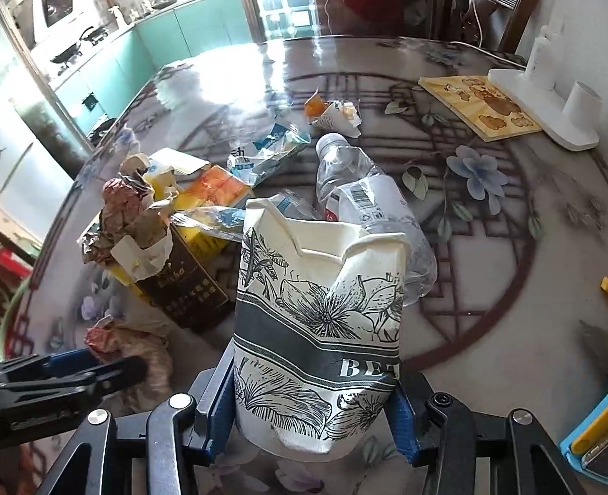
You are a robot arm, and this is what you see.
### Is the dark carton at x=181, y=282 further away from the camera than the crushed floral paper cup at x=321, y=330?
Yes.

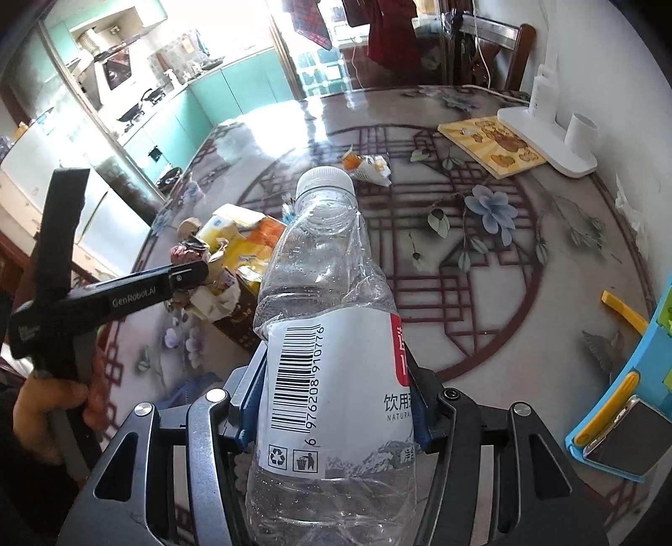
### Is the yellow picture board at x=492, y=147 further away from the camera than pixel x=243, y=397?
Yes.

